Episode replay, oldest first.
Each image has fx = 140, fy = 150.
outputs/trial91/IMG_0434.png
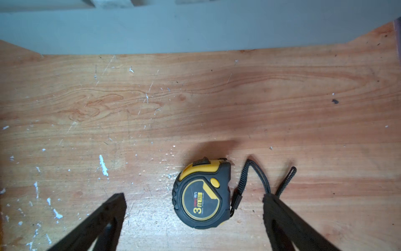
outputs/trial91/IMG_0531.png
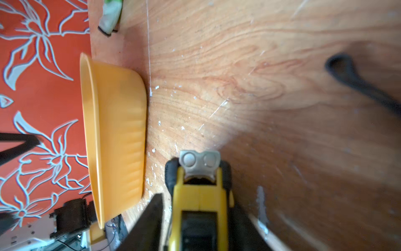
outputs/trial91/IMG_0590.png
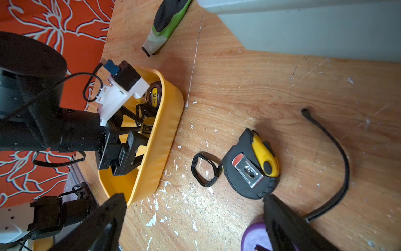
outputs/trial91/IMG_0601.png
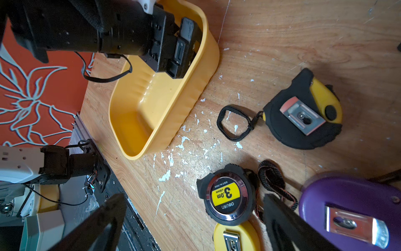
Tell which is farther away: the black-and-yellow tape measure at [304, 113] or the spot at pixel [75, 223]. the spot at pixel [75, 223]
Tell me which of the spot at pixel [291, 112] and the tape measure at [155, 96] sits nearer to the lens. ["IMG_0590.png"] the spot at pixel [291, 112]
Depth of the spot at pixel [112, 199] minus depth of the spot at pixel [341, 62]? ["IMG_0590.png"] -6.5 centimeters
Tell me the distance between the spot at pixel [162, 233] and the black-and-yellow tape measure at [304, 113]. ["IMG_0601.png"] 29.3 centimeters
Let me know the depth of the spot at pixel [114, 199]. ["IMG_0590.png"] 8.6 centimeters
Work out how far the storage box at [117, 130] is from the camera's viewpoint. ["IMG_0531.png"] 17.4 centimeters
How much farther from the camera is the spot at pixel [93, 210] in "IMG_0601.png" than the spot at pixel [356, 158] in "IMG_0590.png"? 29.9 centimeters
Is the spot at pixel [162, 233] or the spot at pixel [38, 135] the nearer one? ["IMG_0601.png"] the spot at pixel [162, 233]
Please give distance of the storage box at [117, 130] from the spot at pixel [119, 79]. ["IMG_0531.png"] 5.9 centimeters
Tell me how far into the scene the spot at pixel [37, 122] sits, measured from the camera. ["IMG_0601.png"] 55.5 centimeters
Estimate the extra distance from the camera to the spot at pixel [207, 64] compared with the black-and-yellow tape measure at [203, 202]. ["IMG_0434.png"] 4.0 centimeters
